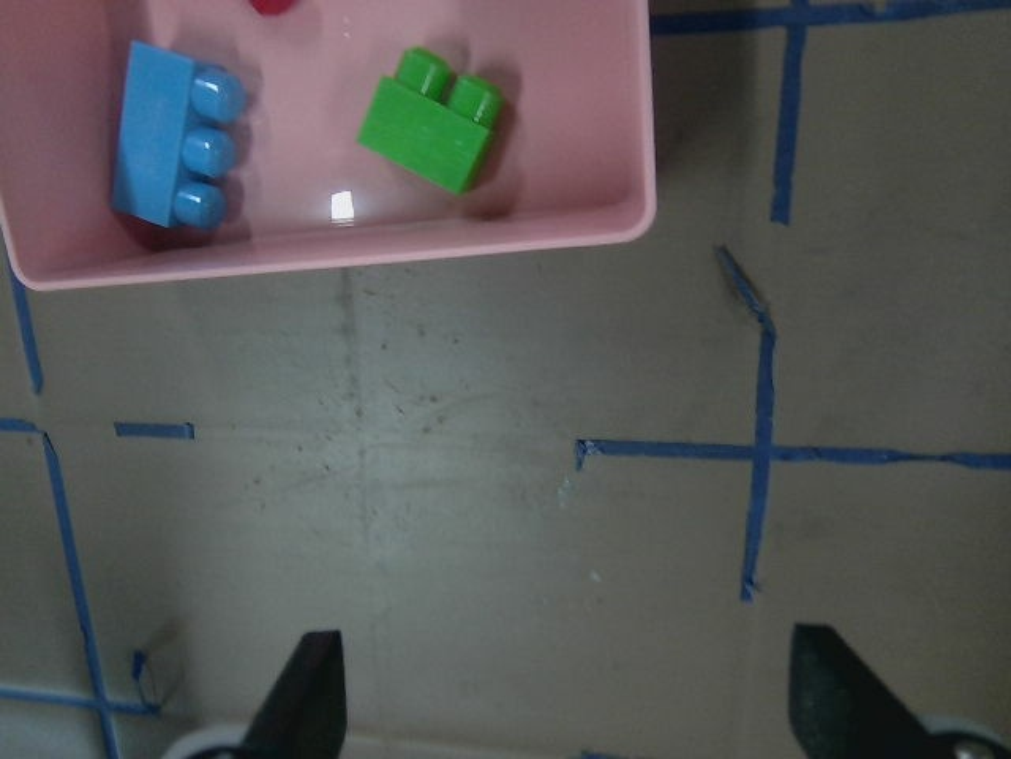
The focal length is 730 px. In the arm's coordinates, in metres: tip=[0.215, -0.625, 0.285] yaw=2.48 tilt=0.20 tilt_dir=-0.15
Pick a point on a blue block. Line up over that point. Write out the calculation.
Blue block: pixel (177, 98)
Where the gripper would land: (612, 375)
Offset right in the picture ≈ -0.236 m
Offset up in the picture ≈ 0.163 m
Picture right, in the arm's axes = (cos(yaw), sin(yaw)) = (cos(2.48), sin(2.48)) = (-0.789, 0.614)
Picture up, in the arm's axes = (-sin(yaw), cos(yaw)) = (-0.614, -0.789)
Move = offset right * picture right + offset up * picture up = -0.236 * (-0.789, 0.614) + 0.163 * (-0.614, -0.789) = (0.086, -0.274) m
New position = tip + move = (0.215, -0.625) + (0.086, -0.274) = (0.301, -0.899) m
Distance to move = sqrt(0.086^2 + (-0.274)^2) = 0.287 m
Lined up before the move (within 0.02 m)? 0.287 >= 0.02, so no
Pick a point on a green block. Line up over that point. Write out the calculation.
Green block: pixel (436, 135)
Where the gripper would land: (612, 375)
Offset right in the picture ≈ -0.090 m
Offset up in the picture ≈ 0.137 m
Picture right, in the arm's axes = (cos(yaw), sin(yaw)) = (cos(2.48), sin(2.48)) = (-0.789, 0.614)
Picture up, in the arm's axes = (-sin(yaw), cos(yaw)) = (-0.614, -0.789)
Move = offset right * picture right + offset up * picture up = -0.090 * (-0.789, 0.614) + 0.137 * (-0.614, -0.789) = (-0.013, -0.163) m
New position = tip + move = (0.215, -0.625) + (-0.013, -0.163) = (0.202, -0.788) m
Distance to move = sqrt((-0.013)^2 + (-0.163)^2) = 0.164 m
Lined up before the move (within 0.02 m)? 0.164 >= 0.02, so no
